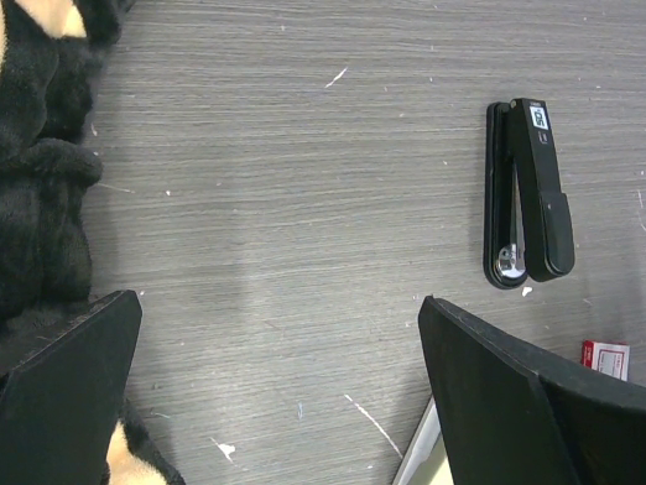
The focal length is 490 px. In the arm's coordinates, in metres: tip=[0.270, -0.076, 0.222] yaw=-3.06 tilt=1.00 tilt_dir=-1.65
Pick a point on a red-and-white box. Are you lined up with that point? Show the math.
Red-and-white box: pixel (604, 356)
Going straight down, the gripper lands at: (210, 296)
Offset right in the picture ~ 0.349 m
Offset up in the picture ~ -0.053 m
Picture right, in the arm's axes = (cos(yaw), sin(yaw)) = (cos(-3.06), sin(-3.06)) = (-0.997, -0.082)
Picture up, in the arm's axes = (-sin(yaw), cos(yaw)) = (0.082, -0.997)
Move = offset right * picture right + offset up * picture up = 0.349 * (-0.997, -0.082) + (-0.053) * (0.082, -0.997) = (-0.352, 0.024) m
New position = tip + move = (0.270, -0.076) + (-0.352, 0.024) = (-0.082, -0.052) m
Length of the move = sqrt((-0.352)**2 + 0.024**2) = 0.353 m
Lined up (within 0.02 m)? 0.353 >= 0.02, so no
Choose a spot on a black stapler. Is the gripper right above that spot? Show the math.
Black stapler: pixel (527, 213)
Going straight down, the gripper lands at: (210, 296)
Offset right in the picture ~ 0.234 m
Offset up in the picture ~ 0.064 m
Picture right, in the arm's axes = (cos(yaw), sin(yaw)) = (cos(-3.06), sin(-3.06)) = (-0.997, -0.082)
Picture up, in the arm's axes = (-sin(yaw), cos(yaw)) = (0.082, -0.997)
Move = offset right * picture right + offset up * picture up = 0.234 * (-0.997, -0.082) + 0.064 * (0.082, -0.997) = (-0.228, -0.083) m
New position = tip + move = (0.270, -0.076) + (-0.228, -0.083) = (0.042, -0.159) m
Length of the move = sqrt((-0.228)**2 + (-0.083)**2) = 0.243 m
Lined up (within 0.02 m)? 0.243 >= 0.02, so no
